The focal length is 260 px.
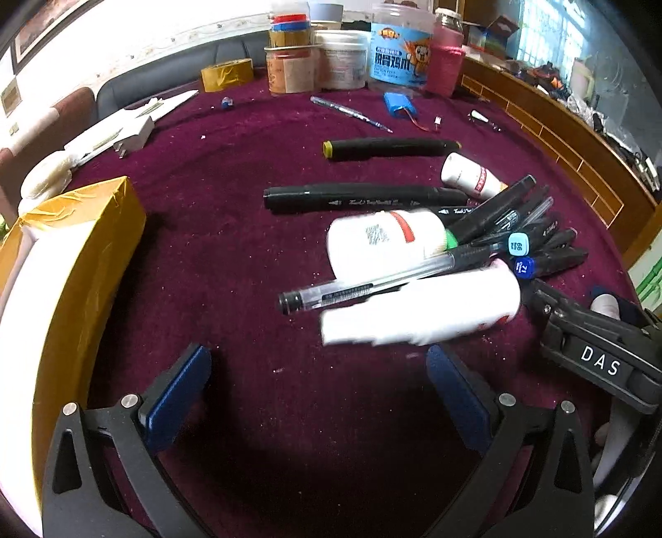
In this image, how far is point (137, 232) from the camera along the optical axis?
14.5 centimetres

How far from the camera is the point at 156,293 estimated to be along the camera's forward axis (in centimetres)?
12.8

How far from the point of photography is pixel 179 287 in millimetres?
131

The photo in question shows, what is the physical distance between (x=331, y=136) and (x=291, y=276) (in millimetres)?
163

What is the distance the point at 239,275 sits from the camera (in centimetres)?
13.5

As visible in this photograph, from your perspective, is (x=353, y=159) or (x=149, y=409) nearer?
(x=149, y=409)

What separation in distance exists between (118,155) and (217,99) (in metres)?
0.18

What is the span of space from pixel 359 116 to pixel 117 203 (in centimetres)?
25.4

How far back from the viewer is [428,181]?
0.19 metres

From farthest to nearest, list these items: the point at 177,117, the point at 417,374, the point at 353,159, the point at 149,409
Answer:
the point at 177,117 > the point at 353,159 > the point at 417,374 > the point at 149,409

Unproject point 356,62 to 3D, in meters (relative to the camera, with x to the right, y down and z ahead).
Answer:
(0.058, -0.317, 0.286)

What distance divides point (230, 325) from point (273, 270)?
0.04 meters

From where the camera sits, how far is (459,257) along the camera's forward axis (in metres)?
0.11

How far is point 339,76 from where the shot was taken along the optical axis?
30.4 cm

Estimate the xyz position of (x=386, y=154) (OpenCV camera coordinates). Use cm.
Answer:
(6.0, -10.4, 20.3)

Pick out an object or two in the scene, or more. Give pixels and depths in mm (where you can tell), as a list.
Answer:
- tape roll (226, 73): 342 mm
- blurred white bottle (418, 306): 96 mm
- clear pen (386, 281)
- blue battery pack (399, 106): 251 mm
- gold-taped box (79, 265)

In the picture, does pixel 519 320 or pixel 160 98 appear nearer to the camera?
pixel 519 320

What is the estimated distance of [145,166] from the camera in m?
0.21
